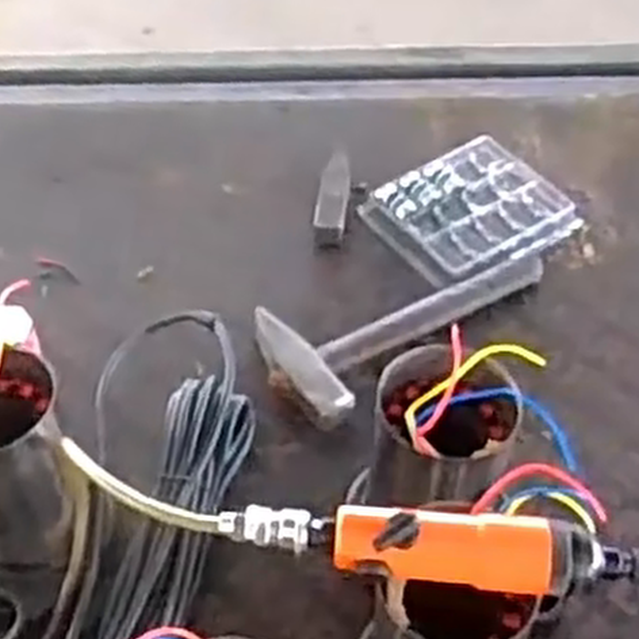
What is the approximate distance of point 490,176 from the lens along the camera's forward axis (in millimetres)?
1066

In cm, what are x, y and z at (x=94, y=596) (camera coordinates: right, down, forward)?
(-15.8, 19.4, 74.4)

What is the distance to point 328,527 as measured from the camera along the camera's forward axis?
59.9cm

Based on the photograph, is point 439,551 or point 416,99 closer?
point 439,551

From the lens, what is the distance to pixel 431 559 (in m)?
0.59

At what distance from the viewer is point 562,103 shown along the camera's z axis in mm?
1172

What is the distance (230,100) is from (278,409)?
15.34 inches

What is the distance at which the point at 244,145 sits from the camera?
109.9cm

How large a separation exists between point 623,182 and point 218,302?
0.45 metres

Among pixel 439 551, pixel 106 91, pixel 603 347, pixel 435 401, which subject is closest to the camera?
pixel 439 551

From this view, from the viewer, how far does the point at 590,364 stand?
3.095 ft

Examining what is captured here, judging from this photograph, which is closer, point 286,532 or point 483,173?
point 286,532

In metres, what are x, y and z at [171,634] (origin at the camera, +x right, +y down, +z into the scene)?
(-0.081, 0.171, 0.579)

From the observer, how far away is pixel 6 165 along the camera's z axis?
41.74 inches

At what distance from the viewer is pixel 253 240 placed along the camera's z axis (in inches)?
40.93

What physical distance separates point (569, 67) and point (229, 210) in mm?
445

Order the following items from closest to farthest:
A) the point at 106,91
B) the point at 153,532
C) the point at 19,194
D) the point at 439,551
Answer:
the point at 439,551
the point at 153,532
the point at 19,194
the point at 106,91

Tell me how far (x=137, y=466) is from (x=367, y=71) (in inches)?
21.99

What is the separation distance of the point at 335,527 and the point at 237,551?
0.22m

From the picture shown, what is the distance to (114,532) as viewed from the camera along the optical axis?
792 millimetres

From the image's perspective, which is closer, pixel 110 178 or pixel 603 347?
pixel 603 347

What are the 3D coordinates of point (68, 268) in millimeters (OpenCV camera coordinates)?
(-244, -49, 1013)

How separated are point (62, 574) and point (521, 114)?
70.5cm
